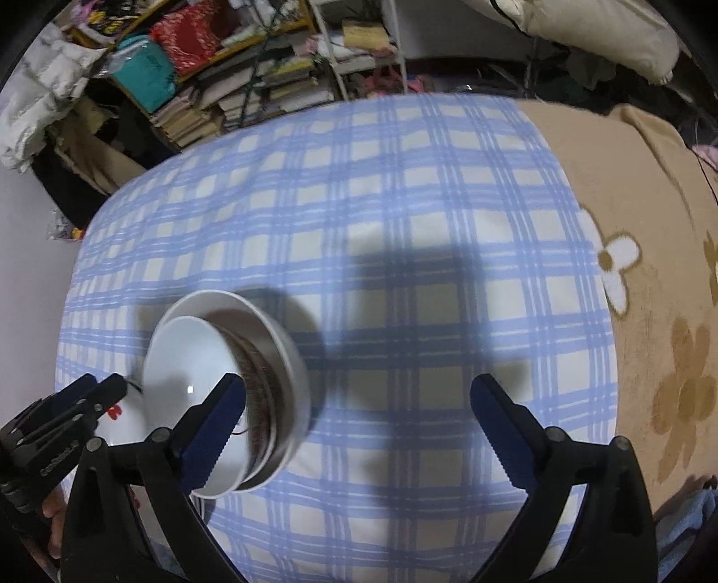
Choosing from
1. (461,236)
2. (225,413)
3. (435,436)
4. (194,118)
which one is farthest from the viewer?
(194,118)

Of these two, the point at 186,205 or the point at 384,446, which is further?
the point at 186,205

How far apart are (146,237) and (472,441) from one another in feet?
1.341

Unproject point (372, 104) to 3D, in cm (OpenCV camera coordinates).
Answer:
(1.7, -23.5, 27.7)

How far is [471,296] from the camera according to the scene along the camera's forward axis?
0.180 metres

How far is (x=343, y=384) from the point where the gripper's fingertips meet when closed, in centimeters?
6.3

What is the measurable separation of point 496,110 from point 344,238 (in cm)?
24.5

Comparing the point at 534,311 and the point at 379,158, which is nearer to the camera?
the point at 534,311

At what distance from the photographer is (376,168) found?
0.233 meters

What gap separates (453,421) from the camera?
0.160 metres

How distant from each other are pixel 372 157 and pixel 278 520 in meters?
0.334

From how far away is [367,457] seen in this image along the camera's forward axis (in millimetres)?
167

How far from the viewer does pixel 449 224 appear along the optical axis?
0.649 ft

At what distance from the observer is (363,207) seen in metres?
0.222

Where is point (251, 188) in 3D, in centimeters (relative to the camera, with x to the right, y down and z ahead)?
(-11.2, -11.4, 25.7)

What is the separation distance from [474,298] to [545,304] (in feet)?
0.182

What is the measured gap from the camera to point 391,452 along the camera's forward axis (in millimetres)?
165

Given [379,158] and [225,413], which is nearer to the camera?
[225,413]

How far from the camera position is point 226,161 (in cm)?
28.8

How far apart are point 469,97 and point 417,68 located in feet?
3.074

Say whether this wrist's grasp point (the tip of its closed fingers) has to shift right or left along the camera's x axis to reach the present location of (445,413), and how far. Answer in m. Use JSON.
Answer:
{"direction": "right", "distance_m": 0.056}

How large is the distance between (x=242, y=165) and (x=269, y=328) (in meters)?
0.234

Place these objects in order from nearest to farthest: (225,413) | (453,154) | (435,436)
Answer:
(225,413), (435,436), (453,154)

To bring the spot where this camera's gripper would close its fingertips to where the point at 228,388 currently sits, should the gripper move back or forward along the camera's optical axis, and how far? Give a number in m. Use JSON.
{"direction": "back", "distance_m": 0.037}

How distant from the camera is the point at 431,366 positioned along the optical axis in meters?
0.174

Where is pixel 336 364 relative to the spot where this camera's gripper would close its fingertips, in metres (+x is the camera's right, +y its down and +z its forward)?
(-0.017, 0.011, 0.062)

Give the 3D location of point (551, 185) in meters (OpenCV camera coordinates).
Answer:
(0.171, -0.100, 0.187)
